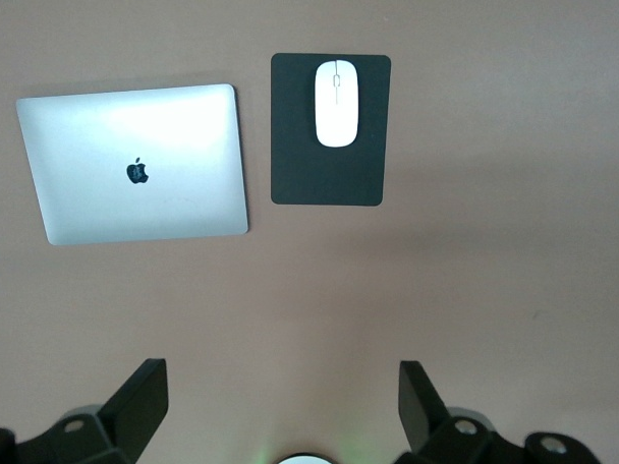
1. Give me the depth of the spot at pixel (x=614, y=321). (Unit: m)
Approximately 0.642 metres.
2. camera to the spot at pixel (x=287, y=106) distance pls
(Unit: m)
Depth: 0.552 metres.
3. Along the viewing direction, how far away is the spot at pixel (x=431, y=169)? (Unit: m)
Around 0.577 metres.
